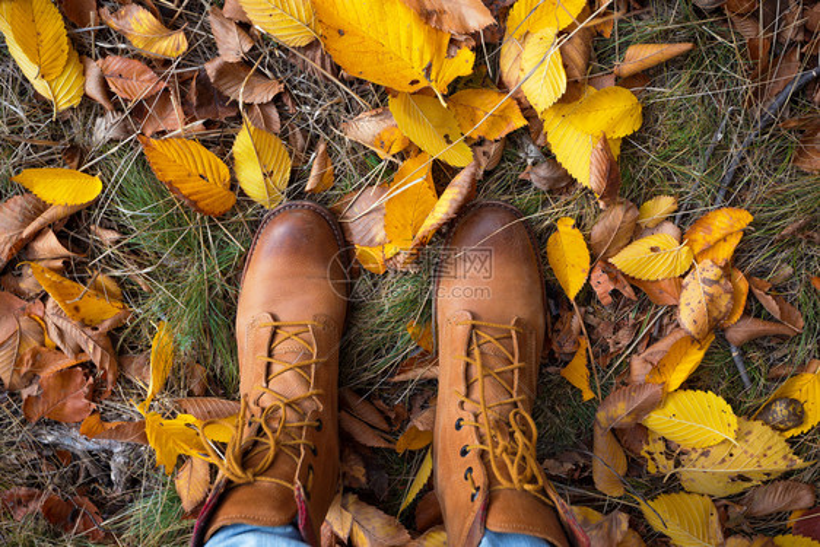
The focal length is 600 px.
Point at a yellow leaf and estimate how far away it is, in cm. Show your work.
Pixel: (737, 461)
Endpoints: (680, 477), (788, 447)
Apparent span = √((788 - 680)² + (477 - 447)²) = 112 px
Real span ≈ 10.6 cm
Depth = focal length · real span / apparent span = 600 · 10.6 / 112 = 56.8 cm
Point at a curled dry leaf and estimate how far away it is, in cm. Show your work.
Pixel: (191, 174)
Endpoints: (139, 137), (232, 206)
Apparent span = √((232 - 139)² + (206 - 137)²) = 116 px
Real span ≈ 10.7 cm
Depth = focal length · real span / apparent span = 600 · 10.7 / 116 = 55.3 cm
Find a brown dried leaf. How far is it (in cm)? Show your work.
Pixel: (241, 82)
Endpoints: (205, 66), (276, 94)
Apparent span = √((276 - 205)² + (94 - 66)²) = 76 px
Real span ≈ 7.3 cm
Depth = focal length · real span / apparent span = 600 · 7.3 / 76 = 57.6 cm
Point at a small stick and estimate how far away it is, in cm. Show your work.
Pixel: (763, 126)
Endpoints: (715, 206), (817, 66)
Apparent span = √((817 - 715)² + (206 - 66)²) = 173 px
Real span ≈ 16.3 cm
Depth = focal length · real span / apparent span = 600 · 16.3 / 173 = 56.5 cm
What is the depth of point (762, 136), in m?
0.570
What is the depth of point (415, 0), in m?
0.491
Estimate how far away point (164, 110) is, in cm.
57.8
